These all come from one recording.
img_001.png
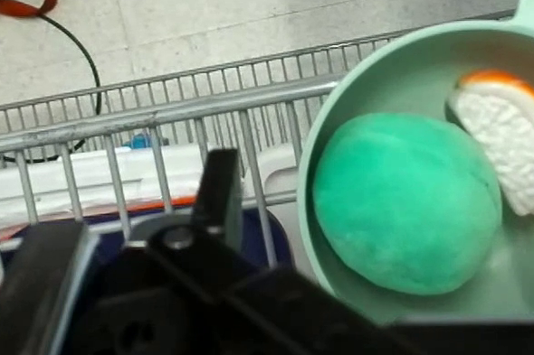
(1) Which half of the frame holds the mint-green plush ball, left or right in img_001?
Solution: right
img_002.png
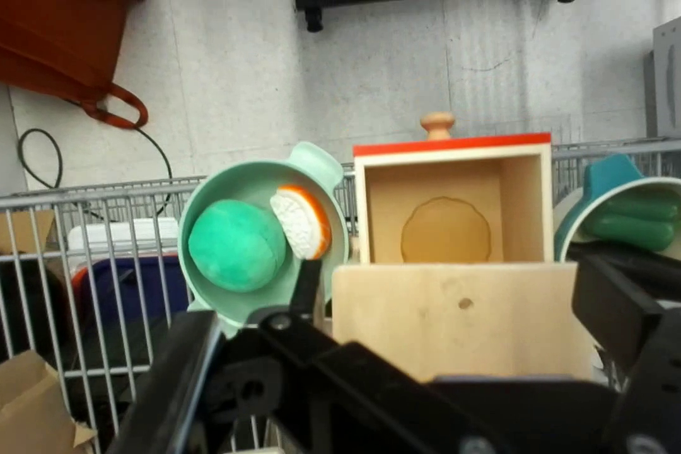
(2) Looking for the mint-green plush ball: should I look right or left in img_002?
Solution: left
